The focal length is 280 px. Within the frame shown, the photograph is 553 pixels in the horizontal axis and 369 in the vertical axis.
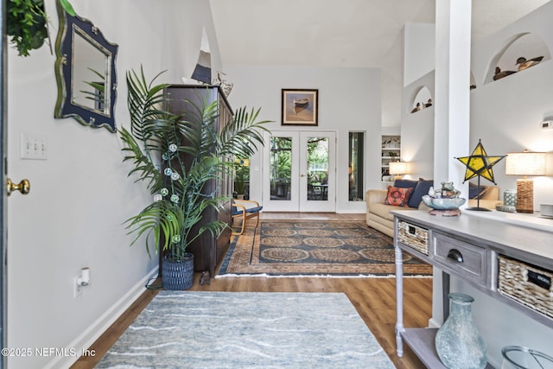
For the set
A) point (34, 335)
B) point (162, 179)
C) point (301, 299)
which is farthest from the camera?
point (162, 179)

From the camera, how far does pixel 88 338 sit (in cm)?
155

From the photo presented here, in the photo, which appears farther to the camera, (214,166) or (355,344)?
(214,166)

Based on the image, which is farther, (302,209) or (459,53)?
(302,209)

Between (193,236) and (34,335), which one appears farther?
(193,236)

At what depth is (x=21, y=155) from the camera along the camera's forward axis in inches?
43.5

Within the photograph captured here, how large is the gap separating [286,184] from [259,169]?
755 mm

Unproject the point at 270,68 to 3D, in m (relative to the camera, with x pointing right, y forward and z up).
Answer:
(-0.14, 6.98, 2.84)

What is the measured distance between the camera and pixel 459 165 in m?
1.60

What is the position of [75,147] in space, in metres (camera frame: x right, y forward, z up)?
(-1.03, 1.46, 0.19)

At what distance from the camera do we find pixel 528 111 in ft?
11.1

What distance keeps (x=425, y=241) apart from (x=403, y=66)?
18.2ft

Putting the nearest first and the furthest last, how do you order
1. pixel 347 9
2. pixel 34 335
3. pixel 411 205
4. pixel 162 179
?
pixel 34 335
pixel 162 179
pixel 411 205
pixel 347 9

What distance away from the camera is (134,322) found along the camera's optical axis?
5.77ft

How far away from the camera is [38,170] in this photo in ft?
3.94

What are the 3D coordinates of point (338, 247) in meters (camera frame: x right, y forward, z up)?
(0.80, 3.68, -0.81)

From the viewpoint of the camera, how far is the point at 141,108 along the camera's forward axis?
215 centimetres

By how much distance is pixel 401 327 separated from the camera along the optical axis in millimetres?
1526

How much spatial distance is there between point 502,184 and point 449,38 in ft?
10.2

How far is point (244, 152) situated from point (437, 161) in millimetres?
1453

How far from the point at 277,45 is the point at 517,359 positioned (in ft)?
21.1

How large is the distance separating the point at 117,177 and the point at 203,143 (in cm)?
67

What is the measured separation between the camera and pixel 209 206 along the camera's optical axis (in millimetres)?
2602
